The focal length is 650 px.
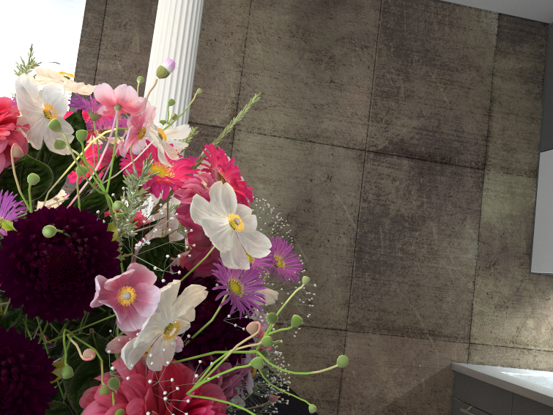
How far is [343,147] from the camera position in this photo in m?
3.64

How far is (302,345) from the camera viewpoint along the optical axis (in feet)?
11.5

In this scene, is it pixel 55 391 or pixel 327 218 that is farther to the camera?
pixel 327 218

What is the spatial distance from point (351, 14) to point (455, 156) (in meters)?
1.02

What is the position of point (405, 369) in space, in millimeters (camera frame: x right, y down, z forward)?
(718, 900, 3604)

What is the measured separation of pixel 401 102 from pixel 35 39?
339 centimetres

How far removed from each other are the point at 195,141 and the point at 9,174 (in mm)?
3024

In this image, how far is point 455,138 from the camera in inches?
148

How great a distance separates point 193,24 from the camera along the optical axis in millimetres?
2277

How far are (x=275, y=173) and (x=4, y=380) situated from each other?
10.4 ft

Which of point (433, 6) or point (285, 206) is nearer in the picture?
point (285, 206)

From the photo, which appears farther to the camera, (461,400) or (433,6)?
(433,6)

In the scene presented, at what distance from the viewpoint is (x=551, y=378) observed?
139 inches

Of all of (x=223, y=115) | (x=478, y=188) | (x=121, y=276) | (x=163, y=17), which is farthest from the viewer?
(x=478, y=188)

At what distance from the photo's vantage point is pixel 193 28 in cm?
228

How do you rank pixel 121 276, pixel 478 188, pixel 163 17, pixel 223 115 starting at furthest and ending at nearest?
pixel 478 188 → pixel 223 115 → pixel 163 17 → pixel 121 276

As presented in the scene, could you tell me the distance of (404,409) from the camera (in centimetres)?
359

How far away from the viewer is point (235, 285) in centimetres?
47

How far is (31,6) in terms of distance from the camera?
4751mm

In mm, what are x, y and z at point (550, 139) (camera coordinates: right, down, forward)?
(1599, -398, 3756)

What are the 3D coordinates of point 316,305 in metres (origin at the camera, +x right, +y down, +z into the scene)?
(0.22, 0.53, 3.54)

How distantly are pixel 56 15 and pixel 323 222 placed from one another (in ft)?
9.08

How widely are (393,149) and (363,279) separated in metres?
0.76
